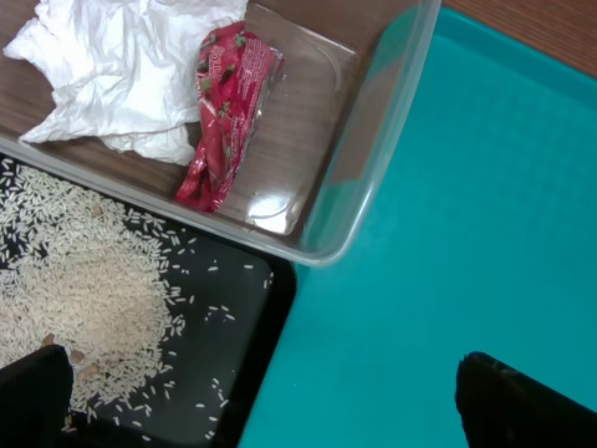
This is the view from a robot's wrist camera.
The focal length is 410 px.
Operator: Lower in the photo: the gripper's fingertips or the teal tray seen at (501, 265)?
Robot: The gripper's fingertips
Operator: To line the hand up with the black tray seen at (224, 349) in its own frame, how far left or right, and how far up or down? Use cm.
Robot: 3.1 cm to the left / 14.2 cm down
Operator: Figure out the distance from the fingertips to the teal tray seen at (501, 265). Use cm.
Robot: 30.0 cm
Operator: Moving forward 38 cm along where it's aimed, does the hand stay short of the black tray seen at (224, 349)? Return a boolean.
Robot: False
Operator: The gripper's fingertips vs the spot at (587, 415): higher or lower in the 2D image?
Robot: Higher
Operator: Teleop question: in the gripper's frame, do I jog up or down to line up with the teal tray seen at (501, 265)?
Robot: Down
